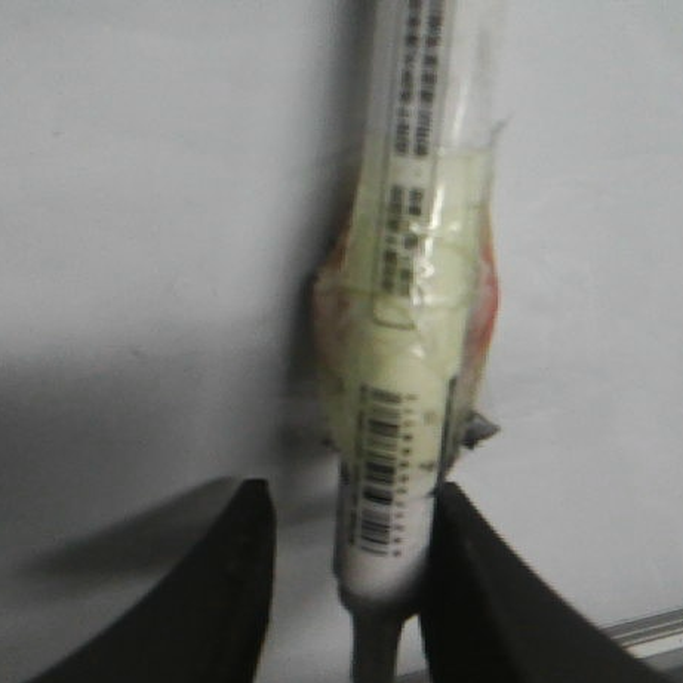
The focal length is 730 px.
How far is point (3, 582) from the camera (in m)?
0.14
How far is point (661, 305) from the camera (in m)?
0.14
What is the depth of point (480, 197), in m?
0.09
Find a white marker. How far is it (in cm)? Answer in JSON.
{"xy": [406, 288], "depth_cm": 8.8}
